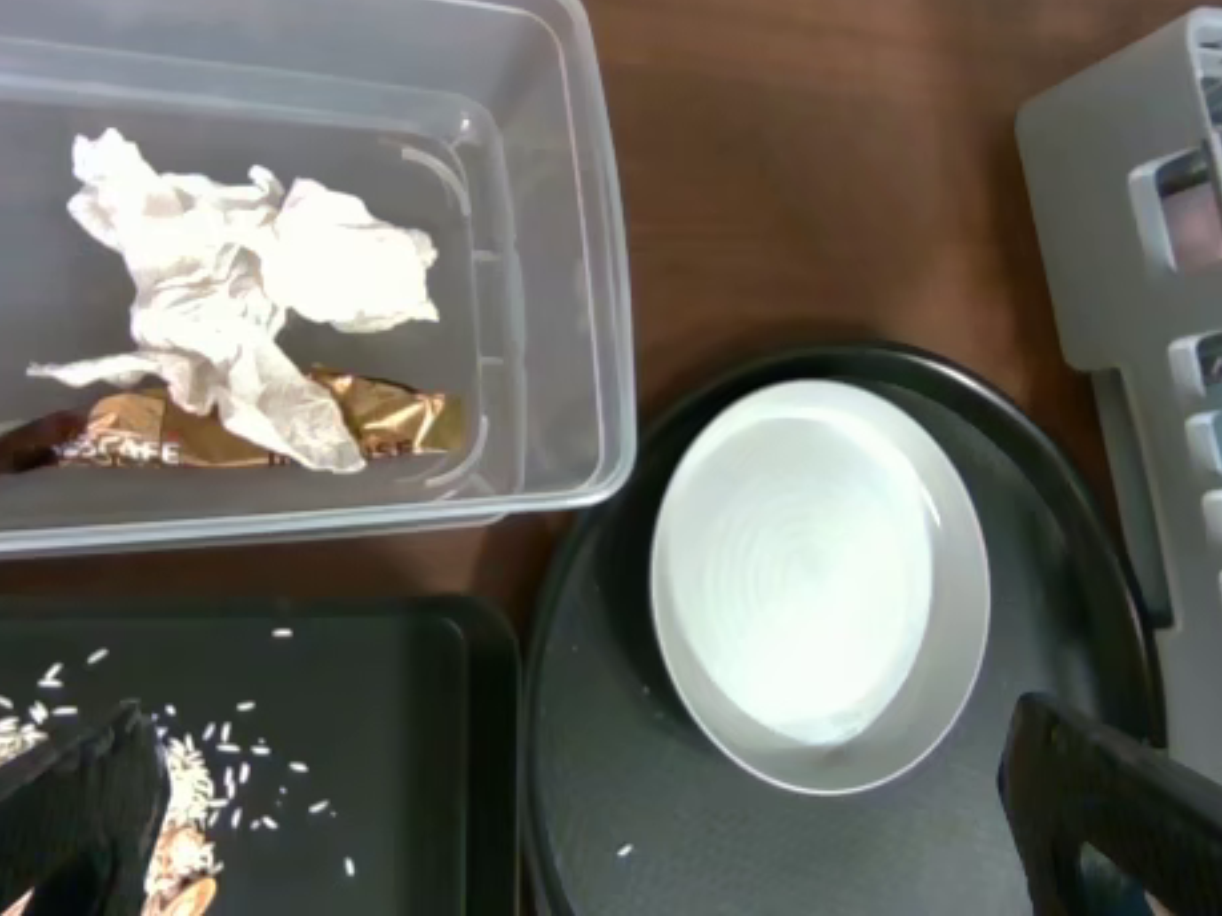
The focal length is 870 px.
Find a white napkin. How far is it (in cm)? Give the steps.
Position in the image: (235, 251)
Opposite edges: (196, 412), (274, 177)
Size in the image = sqrt((274 - 196)^2 + (412 - 177)^2) = 248 px
Actual size ≈ 9.3 cm
Distance from the camera = focal length * actual size / size in the image = 870 * 9.3 / 248 = 32.6 cm
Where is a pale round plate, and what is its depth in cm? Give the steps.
Position in the image: (821, 579)
Opposite edges: (821, 382), (821, 792)
Size in the image = 792 - 382 = 410 px
Actual size ≈ 18.8 cm
Distance from the camera = focal length * actual size / size in the image = 870 * 18.8 / 410 = 39.9 cm
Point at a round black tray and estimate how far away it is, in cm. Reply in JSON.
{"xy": [661, 834], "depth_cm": 36.8}
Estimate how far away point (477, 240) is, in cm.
38.4
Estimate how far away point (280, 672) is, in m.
0.325
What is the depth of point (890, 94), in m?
0.495
